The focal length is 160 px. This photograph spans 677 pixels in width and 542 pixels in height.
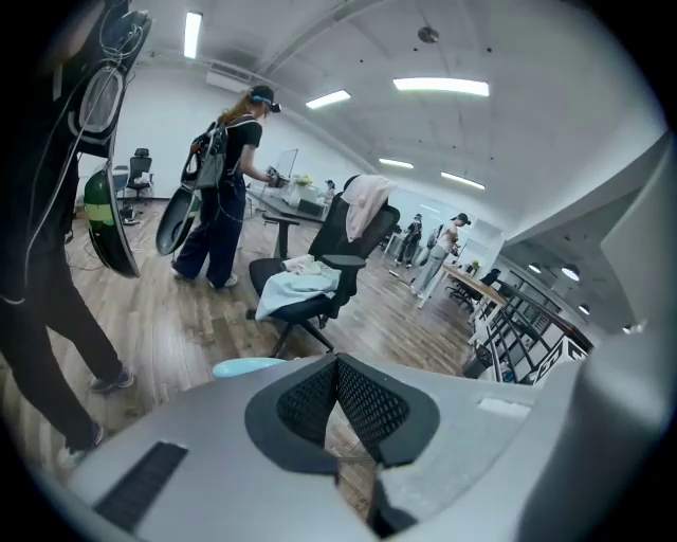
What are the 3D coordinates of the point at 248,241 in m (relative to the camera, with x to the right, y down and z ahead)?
(-1.341, -0.501, 2.228)

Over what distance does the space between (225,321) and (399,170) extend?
21.925 ft

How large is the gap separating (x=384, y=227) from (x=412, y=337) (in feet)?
4.25

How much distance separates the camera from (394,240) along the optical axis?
5361 mm

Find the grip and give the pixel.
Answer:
[248,366]

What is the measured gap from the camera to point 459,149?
10.008 ft

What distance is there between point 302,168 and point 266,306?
4.91m

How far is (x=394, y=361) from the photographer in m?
1.19

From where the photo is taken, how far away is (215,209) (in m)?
0.93

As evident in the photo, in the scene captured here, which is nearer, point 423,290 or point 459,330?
point 459,330

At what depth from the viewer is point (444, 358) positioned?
1.41 meters

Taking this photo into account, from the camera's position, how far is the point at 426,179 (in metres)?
4.56

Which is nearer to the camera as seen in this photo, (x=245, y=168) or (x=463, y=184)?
(x=245, y=168)

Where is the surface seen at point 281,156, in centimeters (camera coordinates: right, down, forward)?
(-139.8, -304.1, 343.8)

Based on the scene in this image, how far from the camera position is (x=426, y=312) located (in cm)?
223.0

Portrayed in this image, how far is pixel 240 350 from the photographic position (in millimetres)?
837

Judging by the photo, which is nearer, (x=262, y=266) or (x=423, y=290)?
(x=262, y=266)

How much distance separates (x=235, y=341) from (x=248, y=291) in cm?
54.3
